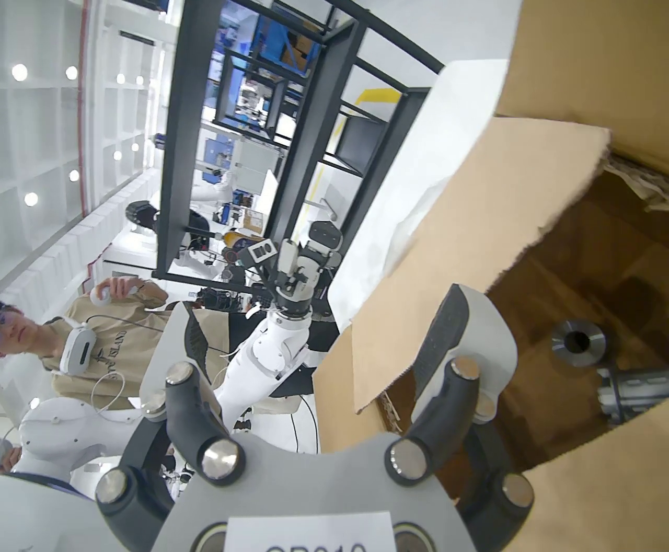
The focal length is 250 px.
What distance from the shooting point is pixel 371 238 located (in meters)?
0.60

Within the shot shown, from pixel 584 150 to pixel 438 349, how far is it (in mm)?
137

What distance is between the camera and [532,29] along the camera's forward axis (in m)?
0.12

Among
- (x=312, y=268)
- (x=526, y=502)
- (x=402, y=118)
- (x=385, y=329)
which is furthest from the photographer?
(x=402, y=118)

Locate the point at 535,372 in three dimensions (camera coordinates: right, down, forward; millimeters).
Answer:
(220, 95, 256)

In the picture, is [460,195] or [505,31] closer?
[460,195]

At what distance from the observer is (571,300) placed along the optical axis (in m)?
0.24

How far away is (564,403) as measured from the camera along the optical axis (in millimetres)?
228

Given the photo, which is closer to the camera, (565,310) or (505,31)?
(565,310)

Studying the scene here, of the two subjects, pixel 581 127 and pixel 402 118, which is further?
pixel 402 118

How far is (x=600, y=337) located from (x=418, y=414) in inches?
9.28

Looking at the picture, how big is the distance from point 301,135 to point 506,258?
32.32 inches

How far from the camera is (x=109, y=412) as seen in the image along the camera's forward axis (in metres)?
0.47

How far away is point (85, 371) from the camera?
783 mm

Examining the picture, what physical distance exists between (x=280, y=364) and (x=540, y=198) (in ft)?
1.44

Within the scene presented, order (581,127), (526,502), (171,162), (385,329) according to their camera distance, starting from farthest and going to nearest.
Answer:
1. (171,162)
2. (385,329)
3. (581,127)
4. (526,502)

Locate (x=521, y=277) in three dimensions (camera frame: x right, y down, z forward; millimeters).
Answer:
(226, -4, 281)

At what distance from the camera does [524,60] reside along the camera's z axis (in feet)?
0.42

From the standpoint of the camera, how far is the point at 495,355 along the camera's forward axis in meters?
0.08

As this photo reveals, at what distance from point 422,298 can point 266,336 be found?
12.56 inches

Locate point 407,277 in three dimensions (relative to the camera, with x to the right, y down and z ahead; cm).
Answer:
(7.7, -0.2, 24.0)

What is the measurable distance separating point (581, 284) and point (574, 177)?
17.2 centimetres

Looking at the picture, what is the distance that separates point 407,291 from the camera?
234 mm
